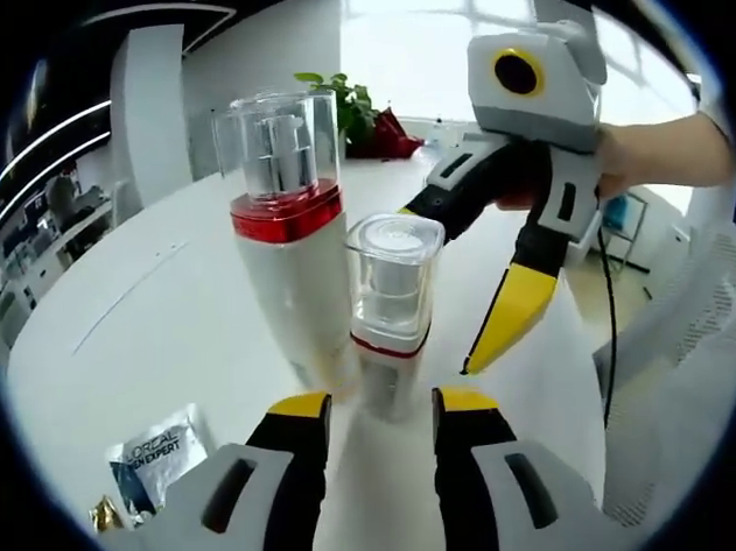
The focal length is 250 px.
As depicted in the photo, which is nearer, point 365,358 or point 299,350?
point 365,358

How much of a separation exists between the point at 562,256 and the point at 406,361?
0.08 meters

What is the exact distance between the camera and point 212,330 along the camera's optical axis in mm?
196

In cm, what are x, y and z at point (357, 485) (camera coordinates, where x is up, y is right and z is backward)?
(-11.9, -0.7, -10.2)

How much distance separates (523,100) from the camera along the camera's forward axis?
0.09 meters

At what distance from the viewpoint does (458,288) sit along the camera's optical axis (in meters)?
0.24

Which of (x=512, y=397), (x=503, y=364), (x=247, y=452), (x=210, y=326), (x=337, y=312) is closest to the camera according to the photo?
(x=247, y=452)

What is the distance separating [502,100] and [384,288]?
124 millimetres

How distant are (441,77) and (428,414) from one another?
2.38m

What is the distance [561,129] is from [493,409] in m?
0.14

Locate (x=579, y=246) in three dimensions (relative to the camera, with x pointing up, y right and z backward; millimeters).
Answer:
(13, 92, -78)

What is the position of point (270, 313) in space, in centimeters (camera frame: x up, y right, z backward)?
(-1.7, -4.4, -10.4)

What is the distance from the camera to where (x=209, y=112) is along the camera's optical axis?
2.15 m

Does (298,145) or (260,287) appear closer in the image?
(298,145)

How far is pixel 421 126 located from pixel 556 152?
86.75 inches

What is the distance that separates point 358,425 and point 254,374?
87 mm

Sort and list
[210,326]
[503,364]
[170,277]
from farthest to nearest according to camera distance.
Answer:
[170,277], [210,326], [503,364]

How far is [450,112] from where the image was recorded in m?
1.73

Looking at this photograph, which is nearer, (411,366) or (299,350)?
(411,366)

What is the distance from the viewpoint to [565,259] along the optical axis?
0.272 ft

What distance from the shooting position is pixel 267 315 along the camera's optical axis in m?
0.11

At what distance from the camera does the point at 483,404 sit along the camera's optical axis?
7.8cm

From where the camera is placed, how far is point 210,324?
0.664 ft
